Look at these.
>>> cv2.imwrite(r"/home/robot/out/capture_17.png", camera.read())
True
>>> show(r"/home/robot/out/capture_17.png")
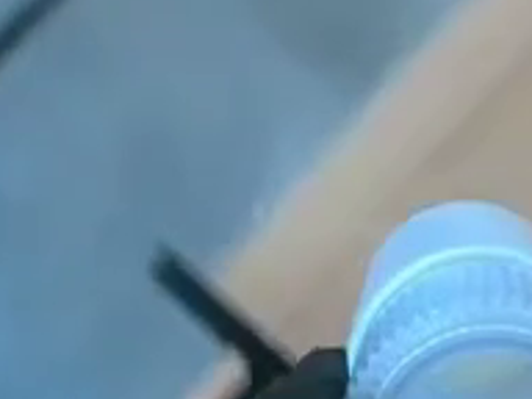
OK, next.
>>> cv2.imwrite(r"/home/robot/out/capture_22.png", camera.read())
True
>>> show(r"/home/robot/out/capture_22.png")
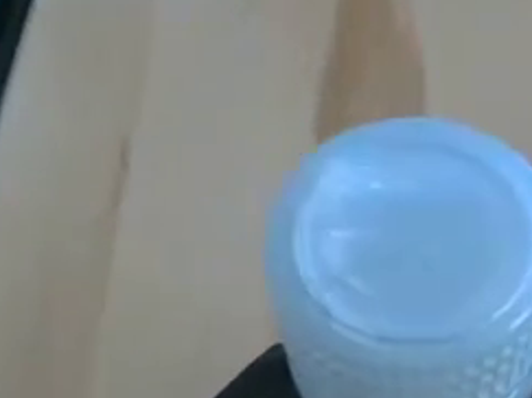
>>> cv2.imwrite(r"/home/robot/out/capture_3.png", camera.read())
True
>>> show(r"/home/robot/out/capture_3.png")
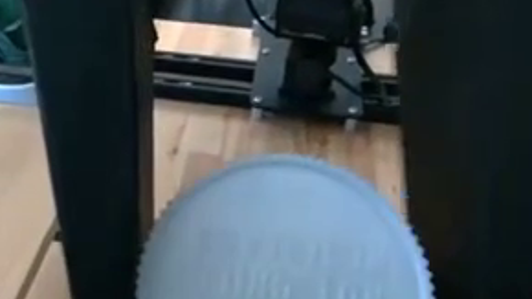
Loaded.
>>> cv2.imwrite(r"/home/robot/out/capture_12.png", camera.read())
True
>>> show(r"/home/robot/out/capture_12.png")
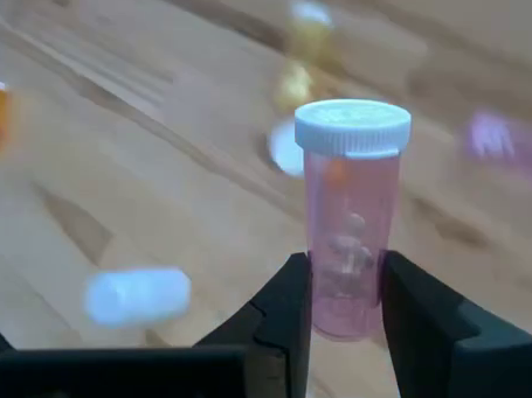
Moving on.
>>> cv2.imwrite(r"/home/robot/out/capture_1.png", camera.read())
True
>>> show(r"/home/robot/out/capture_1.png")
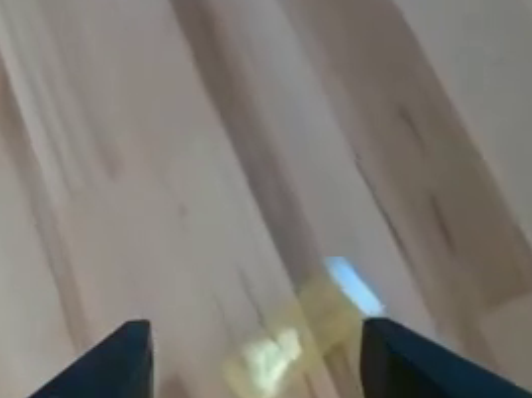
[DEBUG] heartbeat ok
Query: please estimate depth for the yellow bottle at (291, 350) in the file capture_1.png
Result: 0.25 metres
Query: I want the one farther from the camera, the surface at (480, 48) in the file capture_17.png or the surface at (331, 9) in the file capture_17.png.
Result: The surface at (331, 9) in the file capture_17.png
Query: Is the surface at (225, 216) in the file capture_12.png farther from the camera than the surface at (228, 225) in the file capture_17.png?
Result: No
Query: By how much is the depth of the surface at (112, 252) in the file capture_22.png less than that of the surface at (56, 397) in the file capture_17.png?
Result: 1.36 metres
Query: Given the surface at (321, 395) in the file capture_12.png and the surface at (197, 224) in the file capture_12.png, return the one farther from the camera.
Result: The surface at (197, 224) in the file capture_12.png
